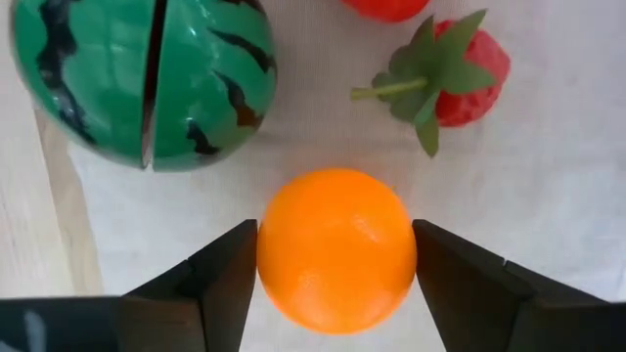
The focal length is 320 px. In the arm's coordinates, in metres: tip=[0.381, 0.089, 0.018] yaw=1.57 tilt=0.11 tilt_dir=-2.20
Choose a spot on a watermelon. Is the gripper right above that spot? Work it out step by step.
Watermelon: pixel (137, 79)
Spot straight below the gripper: (341, 232)
Gap right in the picture: about -0.042 m
Gap up in the picture: about 0.050 m
Picture right, in the arm's axes = (cos(yaw), sin(yaw)) = (cos(1.57), sin(1.57)) = (0.001, 1.000)
Picture up, in the arm's axes = (-sin(yaw), cos(yaw)) = (-1.000, 0.001)
Move = gap right * picture right + gap up * picture up = -0.042 * (0.001, 1.000) + 0.050 * (-1.000, 0.001) = (-0.050, -0.042) m
Target = tip + move = (0.381, 0.089) + (-0.050, -0.042) = (0.331, 0.047) m
Length of the move = sqrt((-0.050)^2 + (-0.042)^2) = 0.065 m
Lined up (within 0.02 m)? 0.065 >= 0.02, so no
